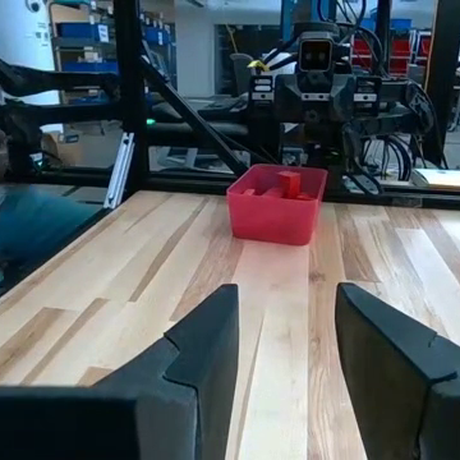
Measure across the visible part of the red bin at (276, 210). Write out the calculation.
Physical size ≈ 12.3 cm
Edges: (227, 197), (319, 209)
Apparent size = √((319 - 227)² + (209 - 197)²) = 93 px
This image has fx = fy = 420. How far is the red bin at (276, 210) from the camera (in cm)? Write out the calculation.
Distance = focal length × physical size / apparent size = 420 × 12.3 / 93 = 55.5 cm
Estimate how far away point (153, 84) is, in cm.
73.6
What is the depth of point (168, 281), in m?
0.449
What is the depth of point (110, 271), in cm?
46.5
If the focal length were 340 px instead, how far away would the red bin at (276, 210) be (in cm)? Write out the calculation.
Distance = focal length × physical size / apparent size = 340 × 12.3 / 93 = 45.0 cm
